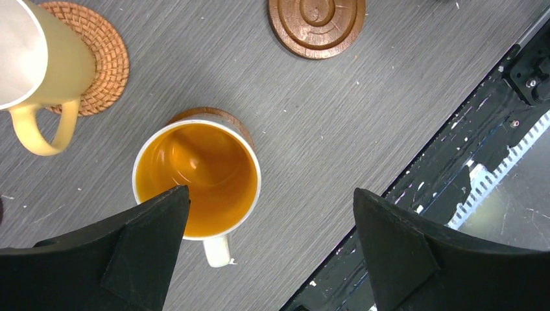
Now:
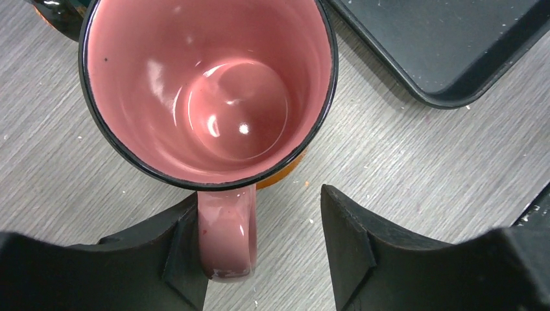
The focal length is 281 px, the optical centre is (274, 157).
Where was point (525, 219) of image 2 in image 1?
[482, 85]
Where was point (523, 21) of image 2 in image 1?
out of view
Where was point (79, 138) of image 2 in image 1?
[202, 18]
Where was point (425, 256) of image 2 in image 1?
on the gripper
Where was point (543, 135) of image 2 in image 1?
[500, 29]
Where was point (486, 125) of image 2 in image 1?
[468, 21]
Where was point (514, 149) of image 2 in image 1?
[481, 38]
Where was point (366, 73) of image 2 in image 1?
out of view
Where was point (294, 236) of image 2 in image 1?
[347, 92]
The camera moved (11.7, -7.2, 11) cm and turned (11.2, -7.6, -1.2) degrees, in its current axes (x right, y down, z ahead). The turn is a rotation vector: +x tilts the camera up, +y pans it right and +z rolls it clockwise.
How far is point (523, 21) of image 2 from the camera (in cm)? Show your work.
Same point in image 1: out of view, so can't triangulate
Estimated depth ≈ 22.6 cm
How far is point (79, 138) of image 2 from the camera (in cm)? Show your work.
Same point in image 1: (202, 18)
Lens distortion: small
Without the rotation = (202, 18) rotated by (-11.2, 7.6, 1.2) degrees = (246, 82)
Shift in x = 246 − 79 = 167 px
Pixels from centre = 246 − 274 = -28 px
Depth = (focal length × move right − pixels from centre × move ahead) / shift = (281 × 11.7 − (-28) × 11) / 167 = (3287.7 − (-308)) / 167 = 3595.7 / 167 = 21.5 cm
